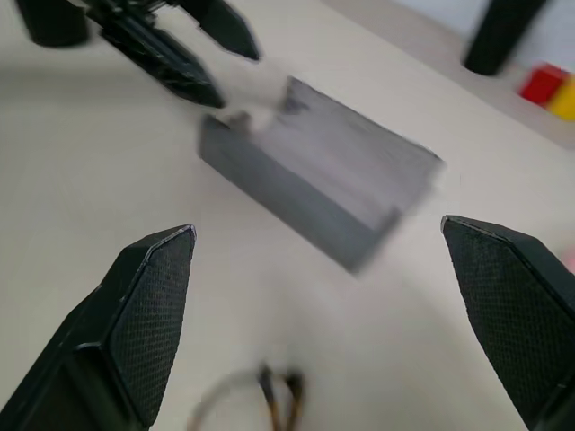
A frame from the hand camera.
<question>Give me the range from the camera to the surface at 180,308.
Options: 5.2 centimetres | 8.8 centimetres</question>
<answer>8.8 centimetres</answer>
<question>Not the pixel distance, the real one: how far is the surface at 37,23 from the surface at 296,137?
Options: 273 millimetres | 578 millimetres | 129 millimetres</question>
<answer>273 millimetres</answer>
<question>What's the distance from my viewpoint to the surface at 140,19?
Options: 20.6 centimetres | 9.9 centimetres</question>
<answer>20.6 centimetres</answer>
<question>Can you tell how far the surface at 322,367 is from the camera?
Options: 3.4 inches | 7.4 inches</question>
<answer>7.4 inches</answer>
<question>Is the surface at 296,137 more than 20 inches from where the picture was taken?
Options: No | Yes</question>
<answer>No</answer>
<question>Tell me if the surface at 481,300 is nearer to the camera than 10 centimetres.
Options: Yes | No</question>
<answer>Yes</answer>
